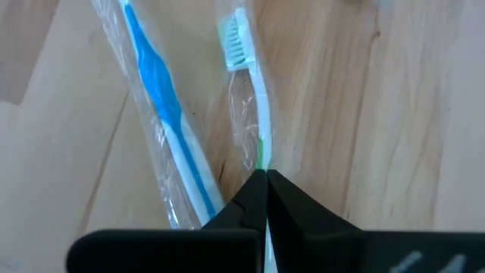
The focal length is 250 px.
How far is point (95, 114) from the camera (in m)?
0.115
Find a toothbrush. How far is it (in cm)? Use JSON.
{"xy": [187, 152], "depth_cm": 11.8}
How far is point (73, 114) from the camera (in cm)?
11.4
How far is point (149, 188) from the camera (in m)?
0.116
